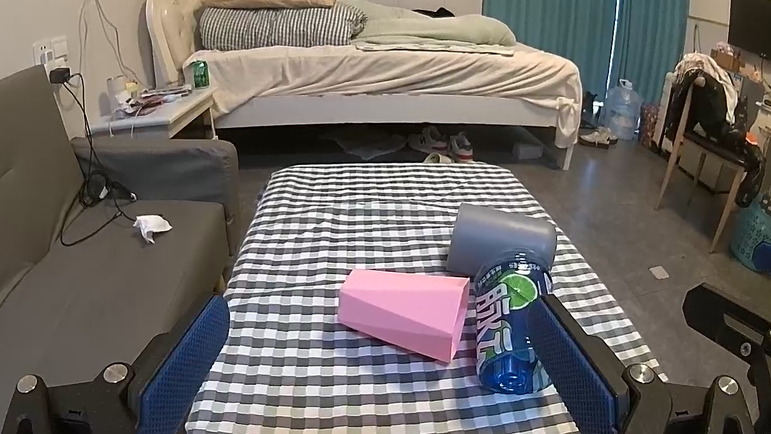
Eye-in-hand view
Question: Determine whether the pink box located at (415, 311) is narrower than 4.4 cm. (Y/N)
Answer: N.

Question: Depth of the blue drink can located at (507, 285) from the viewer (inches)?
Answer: 10.1

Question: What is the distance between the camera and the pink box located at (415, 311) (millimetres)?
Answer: 252

